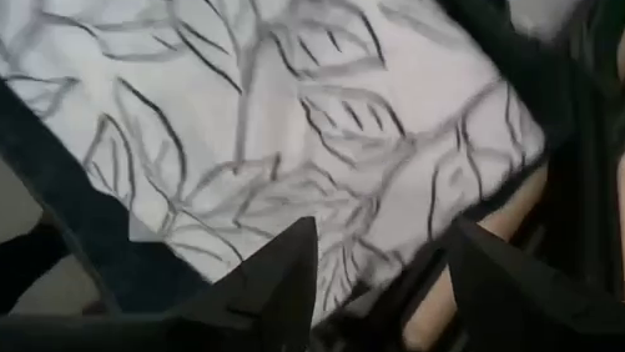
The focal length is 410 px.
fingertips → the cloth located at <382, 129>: 11.6 cm
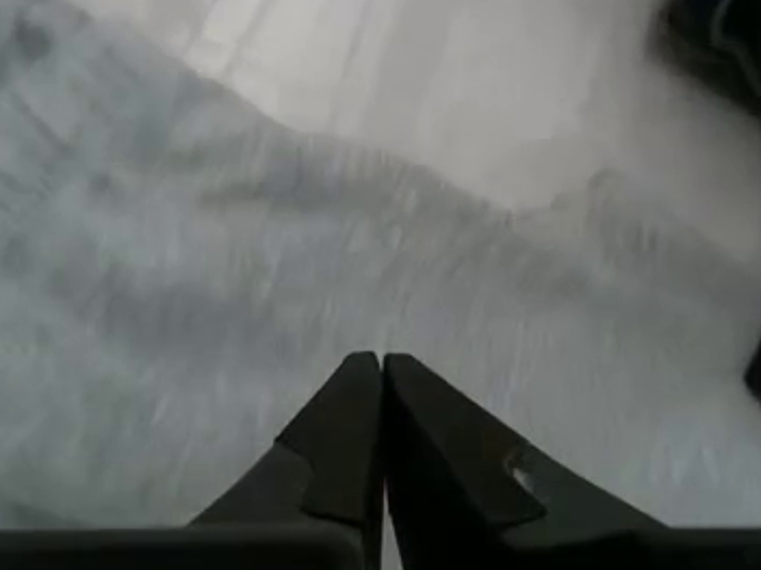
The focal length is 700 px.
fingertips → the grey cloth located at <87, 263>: 8.1 cm
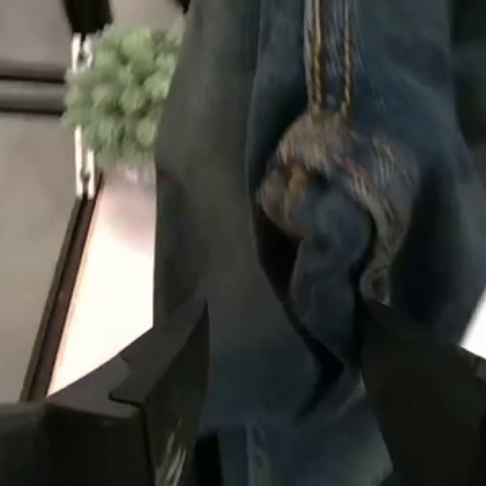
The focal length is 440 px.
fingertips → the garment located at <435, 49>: 7.1 cm
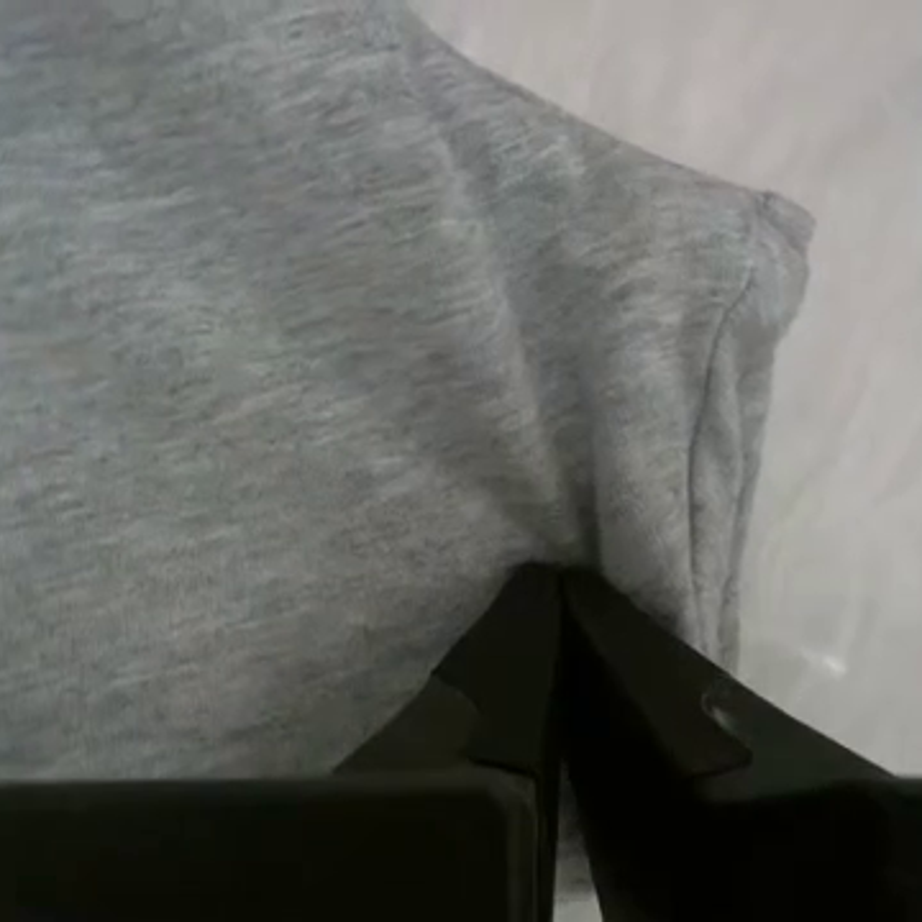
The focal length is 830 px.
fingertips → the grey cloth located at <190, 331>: 5.7 cm
